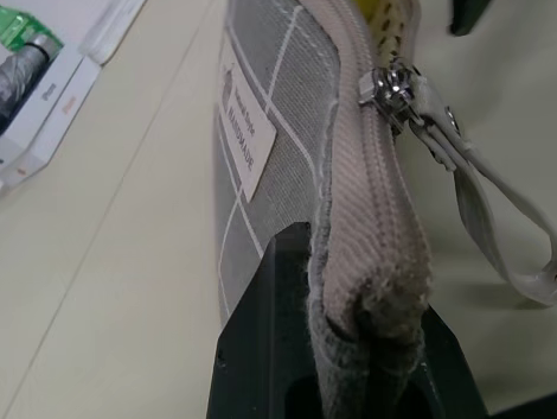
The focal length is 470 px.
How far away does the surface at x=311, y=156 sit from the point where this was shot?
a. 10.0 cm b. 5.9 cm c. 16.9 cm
a
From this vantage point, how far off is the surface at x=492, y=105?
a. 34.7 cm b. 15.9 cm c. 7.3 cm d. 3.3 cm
b
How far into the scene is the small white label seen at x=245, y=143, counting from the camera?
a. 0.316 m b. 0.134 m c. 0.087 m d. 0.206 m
b
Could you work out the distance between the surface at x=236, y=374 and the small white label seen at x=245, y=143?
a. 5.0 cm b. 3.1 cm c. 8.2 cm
c
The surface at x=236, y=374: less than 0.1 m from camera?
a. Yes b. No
a
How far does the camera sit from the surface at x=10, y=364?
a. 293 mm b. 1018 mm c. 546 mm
a
